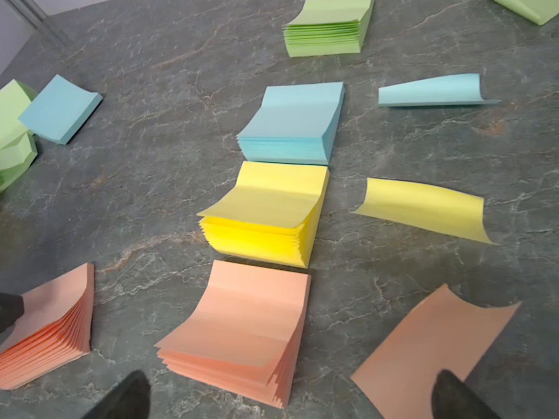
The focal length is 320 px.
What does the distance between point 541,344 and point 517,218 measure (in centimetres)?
6.9

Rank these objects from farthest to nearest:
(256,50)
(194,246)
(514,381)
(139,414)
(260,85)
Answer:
(256,50) → (260,85) → (194,246) → (514,381) → (139,414)

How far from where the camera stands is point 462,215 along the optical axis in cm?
20.6

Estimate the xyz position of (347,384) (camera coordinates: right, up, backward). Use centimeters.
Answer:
(4.0, -9.6, -18.9)

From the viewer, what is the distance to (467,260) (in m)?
0.196

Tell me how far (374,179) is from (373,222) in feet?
0.106

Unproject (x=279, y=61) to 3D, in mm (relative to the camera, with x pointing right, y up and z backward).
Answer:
(0, 150, -349)

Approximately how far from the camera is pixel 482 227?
201mm

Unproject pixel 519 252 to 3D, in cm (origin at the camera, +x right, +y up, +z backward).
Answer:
(14.3, -2.4, -18.8)

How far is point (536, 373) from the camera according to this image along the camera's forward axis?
161 millimetres

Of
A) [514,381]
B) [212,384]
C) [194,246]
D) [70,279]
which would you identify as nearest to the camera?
[514,381]

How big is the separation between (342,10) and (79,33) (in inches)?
19.43

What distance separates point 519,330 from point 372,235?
0.095m

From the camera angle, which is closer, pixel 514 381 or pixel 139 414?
pixel 139 414

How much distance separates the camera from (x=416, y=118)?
25.6 cm

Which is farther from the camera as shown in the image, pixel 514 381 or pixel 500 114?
pixel 500 114

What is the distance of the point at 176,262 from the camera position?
27.4 cm

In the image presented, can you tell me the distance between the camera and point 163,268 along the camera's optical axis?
10.83 inches

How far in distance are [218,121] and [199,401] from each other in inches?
9.39

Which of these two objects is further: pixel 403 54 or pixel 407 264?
pixel 403 54

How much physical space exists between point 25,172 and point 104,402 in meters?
0.454

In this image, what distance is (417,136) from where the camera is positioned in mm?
248

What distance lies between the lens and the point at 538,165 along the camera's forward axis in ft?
0.678
